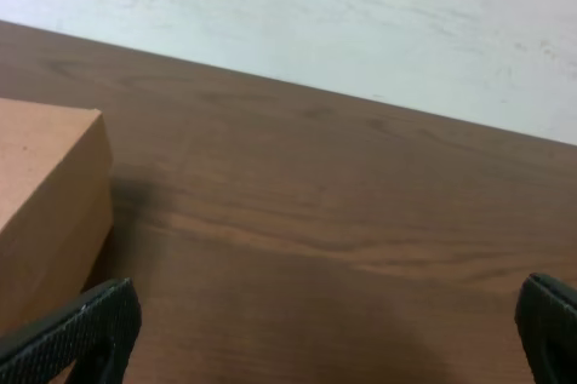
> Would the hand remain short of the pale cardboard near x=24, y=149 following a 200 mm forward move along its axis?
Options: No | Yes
No
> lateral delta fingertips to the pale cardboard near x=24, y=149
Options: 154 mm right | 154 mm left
154 mm left
